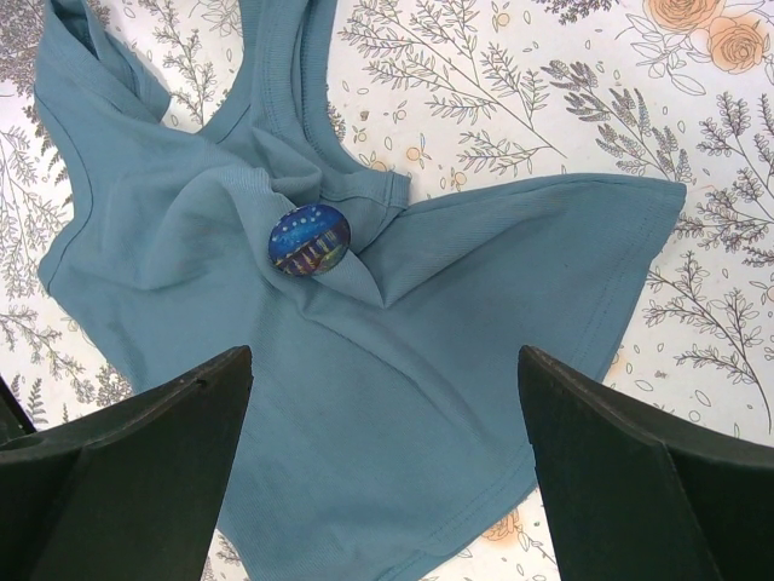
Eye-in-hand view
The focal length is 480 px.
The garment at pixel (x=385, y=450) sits 17.4 centimeters from the gripper's fingertips.
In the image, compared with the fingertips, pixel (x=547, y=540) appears lower.
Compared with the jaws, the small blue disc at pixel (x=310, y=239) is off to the left.
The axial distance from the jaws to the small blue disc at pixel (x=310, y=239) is 9.7 centimeters.
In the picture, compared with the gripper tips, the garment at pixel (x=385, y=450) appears lower.
